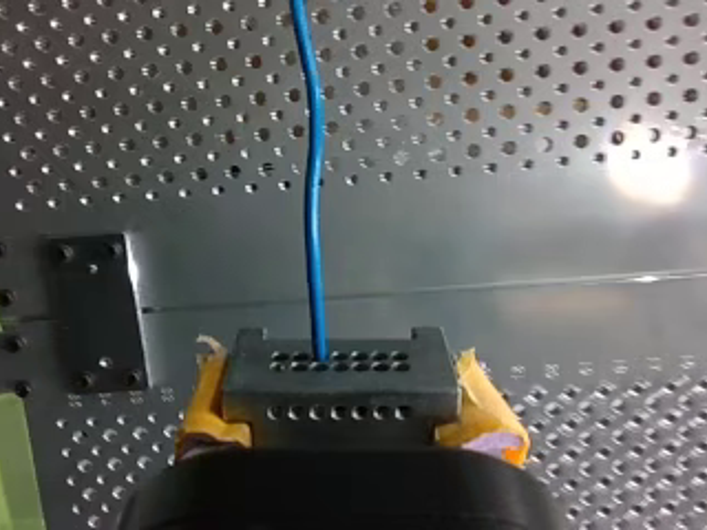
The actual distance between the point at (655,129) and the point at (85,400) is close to 379 mm.
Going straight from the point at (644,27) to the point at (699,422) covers 235 mm.
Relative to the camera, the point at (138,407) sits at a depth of 418 mm.
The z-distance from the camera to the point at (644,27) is 373 mm.
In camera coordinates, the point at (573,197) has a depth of 390 mm.
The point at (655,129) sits 385 mm from the camera.
